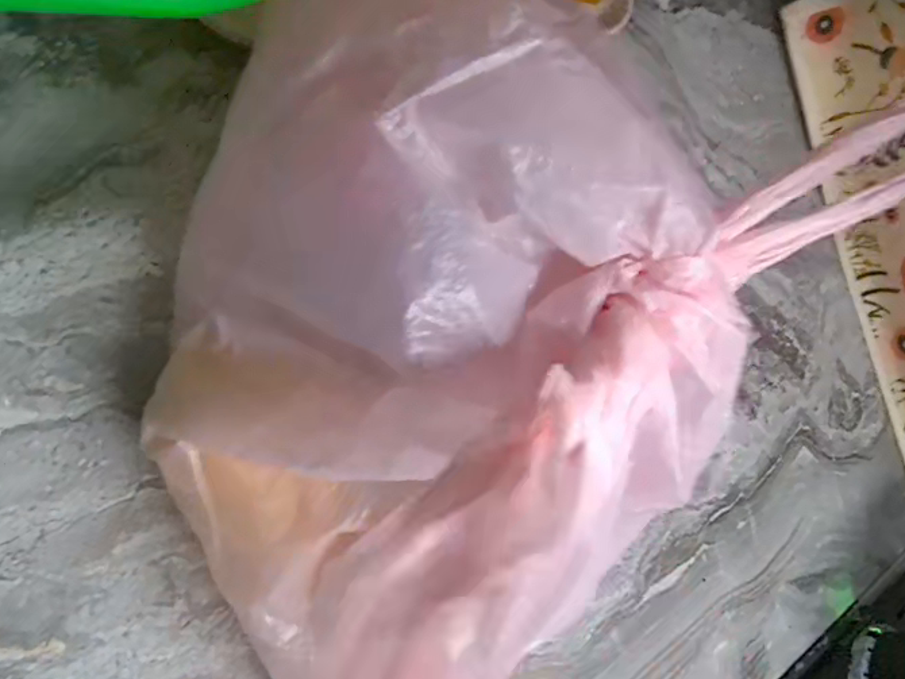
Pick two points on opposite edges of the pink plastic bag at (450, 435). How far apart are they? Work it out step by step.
Real span ≈ 15.7 cm
Opposite edges: (187, 239), (616, 558)
Span in the image = √((616 − 187)² + (558 − 239)²) = 535 px
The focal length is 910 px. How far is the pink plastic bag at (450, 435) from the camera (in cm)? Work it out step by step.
Distance from the camera = focal length × real span / span in the image = 910 × 15.7 / 535 = 26.7 cm
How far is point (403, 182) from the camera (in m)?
0.24
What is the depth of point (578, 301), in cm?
24.6
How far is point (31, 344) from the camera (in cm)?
29.2
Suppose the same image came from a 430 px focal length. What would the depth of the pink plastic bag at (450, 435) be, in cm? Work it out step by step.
Distance from the camera = focal length × real span / span in the image = 430 × 15.7 / 535 = 12.6 cm
